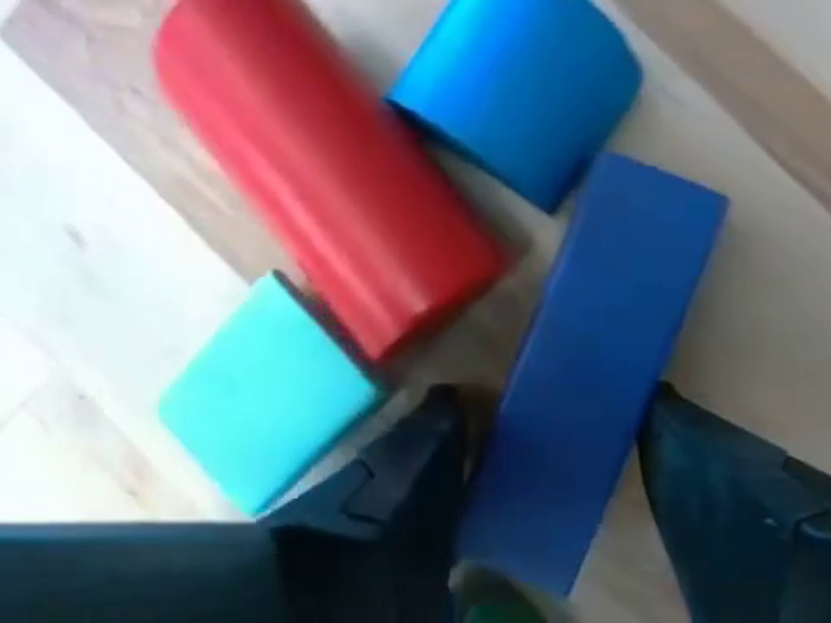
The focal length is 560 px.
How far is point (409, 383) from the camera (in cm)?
11.1
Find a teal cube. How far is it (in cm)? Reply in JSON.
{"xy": [267, 390], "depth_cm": 9.7}
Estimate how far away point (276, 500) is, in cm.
9.9
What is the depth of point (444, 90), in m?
0.089
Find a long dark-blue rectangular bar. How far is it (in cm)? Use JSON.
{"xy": [596, 362], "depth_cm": 9.3}
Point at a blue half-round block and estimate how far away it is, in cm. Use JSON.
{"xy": [518, 87], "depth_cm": 8.9}
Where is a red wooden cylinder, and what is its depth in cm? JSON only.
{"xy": [328, 173], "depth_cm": 8.6}
